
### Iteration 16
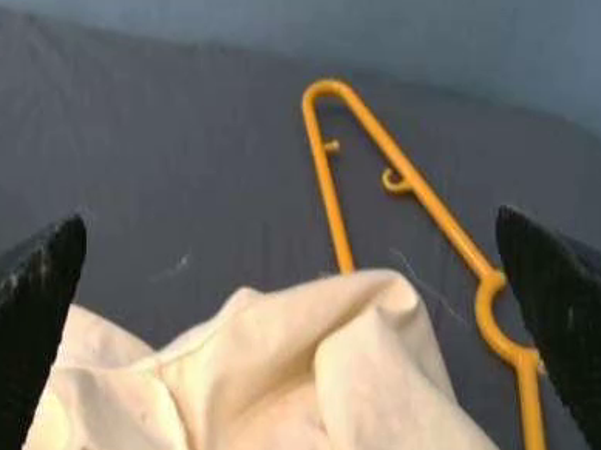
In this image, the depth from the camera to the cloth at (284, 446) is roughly 0.225 m.
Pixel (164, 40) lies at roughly 0.615 m from the camera.

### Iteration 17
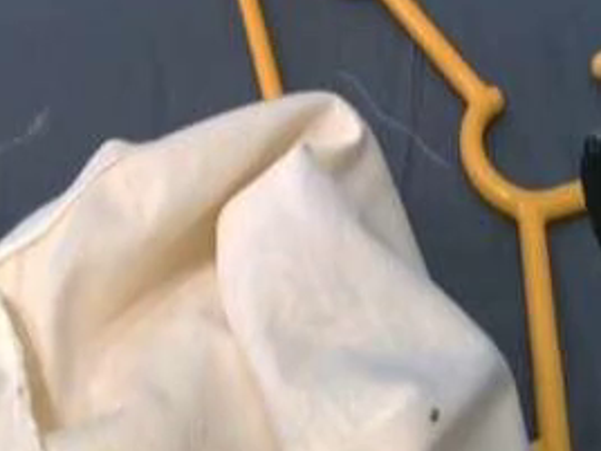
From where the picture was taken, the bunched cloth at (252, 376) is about 0.219 m away.
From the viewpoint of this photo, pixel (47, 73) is 0.378 m away.

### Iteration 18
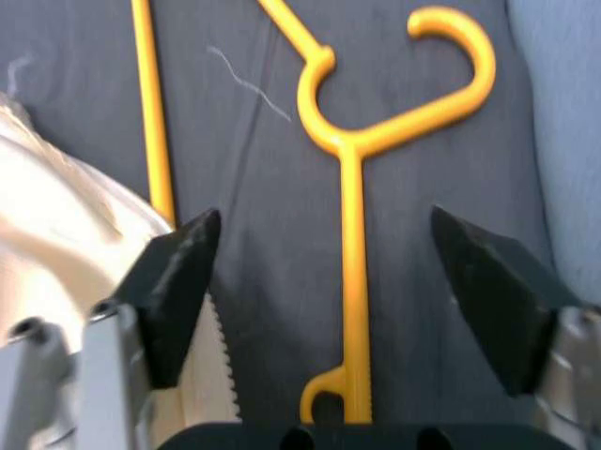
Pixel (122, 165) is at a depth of 0.167 m.
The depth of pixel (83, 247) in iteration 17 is 0.246 m.
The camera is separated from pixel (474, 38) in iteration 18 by 0.182 m.
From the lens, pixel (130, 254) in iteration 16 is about 0.375 m away.
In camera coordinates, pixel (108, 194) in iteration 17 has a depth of 0.255 m.
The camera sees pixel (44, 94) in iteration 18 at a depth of 0.190 m.
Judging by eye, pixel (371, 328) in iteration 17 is 0.219 m from the camera.
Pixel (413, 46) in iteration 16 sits 0.547 m from the camera.
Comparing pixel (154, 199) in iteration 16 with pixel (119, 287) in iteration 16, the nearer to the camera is pixel (119, 287) in iteration 16.
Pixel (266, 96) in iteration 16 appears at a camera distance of 0.524 m.
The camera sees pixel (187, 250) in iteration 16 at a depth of 0.382 m.
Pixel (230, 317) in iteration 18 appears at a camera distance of 0.142 m.
